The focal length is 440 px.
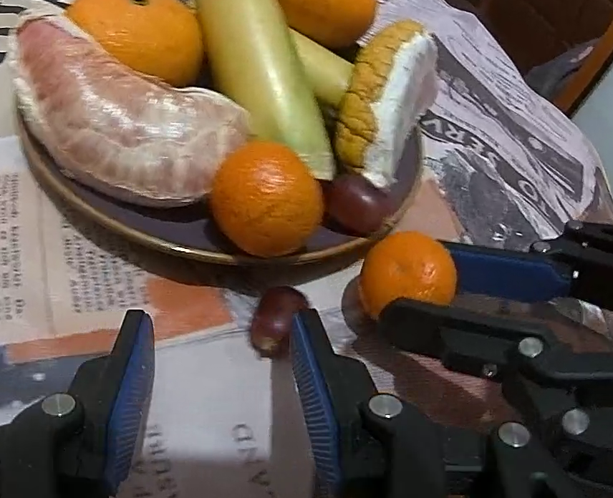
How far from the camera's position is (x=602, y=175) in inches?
14.07

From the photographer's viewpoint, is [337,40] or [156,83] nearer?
[156,83]

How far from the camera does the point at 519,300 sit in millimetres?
151

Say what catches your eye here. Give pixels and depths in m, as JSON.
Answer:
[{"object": "pomelo wedge", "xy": [382, 108], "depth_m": 0.167}, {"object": "peeled pomelo segment", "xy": [127, 137], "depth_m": 0.134}, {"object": "smaller mandarin", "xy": [267, 197], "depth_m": 0.128}]

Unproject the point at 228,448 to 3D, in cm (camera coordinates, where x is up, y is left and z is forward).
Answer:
(-6.1, 2.1, 12.3)

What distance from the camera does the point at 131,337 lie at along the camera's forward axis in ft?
0.329

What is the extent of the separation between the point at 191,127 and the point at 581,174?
321 mm

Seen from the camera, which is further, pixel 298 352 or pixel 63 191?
pixel 63 191

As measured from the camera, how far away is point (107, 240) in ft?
0.489

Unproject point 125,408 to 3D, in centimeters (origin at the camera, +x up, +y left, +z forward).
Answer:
(-3.4, 3.5, 8.0)

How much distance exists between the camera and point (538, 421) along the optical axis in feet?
0.302

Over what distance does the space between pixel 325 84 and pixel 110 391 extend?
0.520 feet

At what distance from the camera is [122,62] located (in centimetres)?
13.9

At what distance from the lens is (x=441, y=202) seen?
21.1 centimetres

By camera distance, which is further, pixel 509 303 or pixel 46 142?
pixel 509 303

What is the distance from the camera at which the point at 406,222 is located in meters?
0.197

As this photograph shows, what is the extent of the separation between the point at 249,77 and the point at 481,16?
7.739 feet

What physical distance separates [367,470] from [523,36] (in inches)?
93.82
